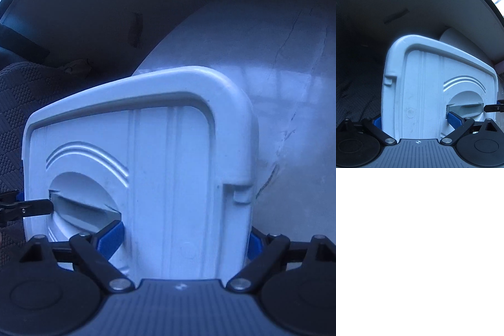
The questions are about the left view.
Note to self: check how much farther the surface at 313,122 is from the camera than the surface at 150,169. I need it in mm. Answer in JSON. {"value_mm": 42}
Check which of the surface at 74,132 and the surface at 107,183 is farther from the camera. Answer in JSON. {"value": "surface at 74,132"}
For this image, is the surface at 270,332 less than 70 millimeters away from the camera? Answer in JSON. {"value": true}
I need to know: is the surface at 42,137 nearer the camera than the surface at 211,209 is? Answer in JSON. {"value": false}
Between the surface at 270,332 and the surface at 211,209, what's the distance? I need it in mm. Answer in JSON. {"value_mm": 69}
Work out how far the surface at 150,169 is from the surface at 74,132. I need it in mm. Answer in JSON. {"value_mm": 83}
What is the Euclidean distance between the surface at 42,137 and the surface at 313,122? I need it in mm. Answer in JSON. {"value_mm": 274}
